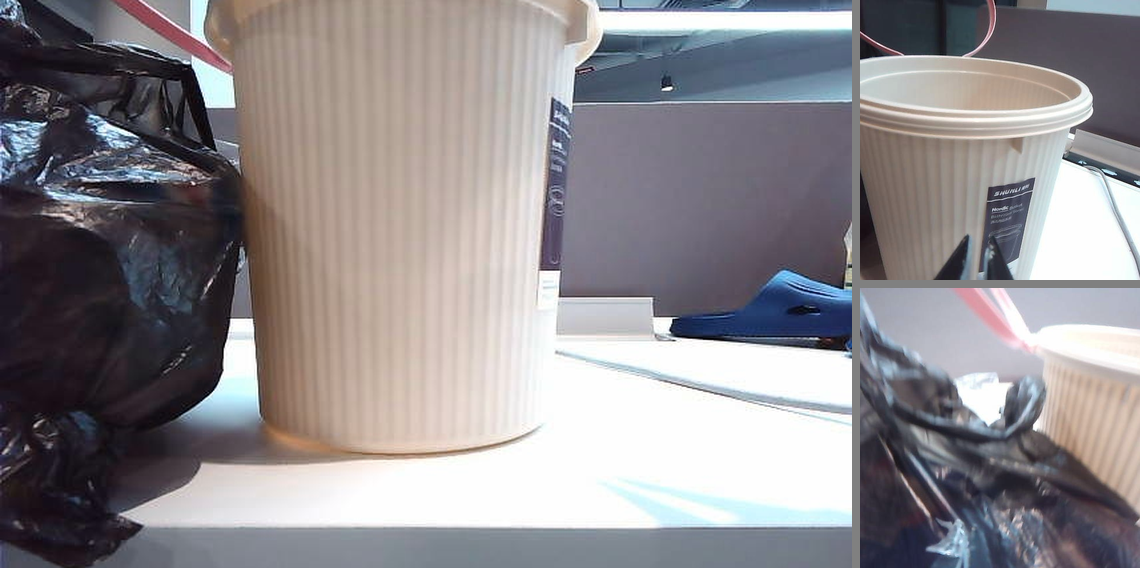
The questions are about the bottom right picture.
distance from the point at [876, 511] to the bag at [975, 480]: 6.4 cm
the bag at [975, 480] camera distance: 18.2 cm
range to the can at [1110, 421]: 21.8 cm
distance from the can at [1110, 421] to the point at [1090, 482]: 5.2 cm
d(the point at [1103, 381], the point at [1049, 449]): 7.1 cm
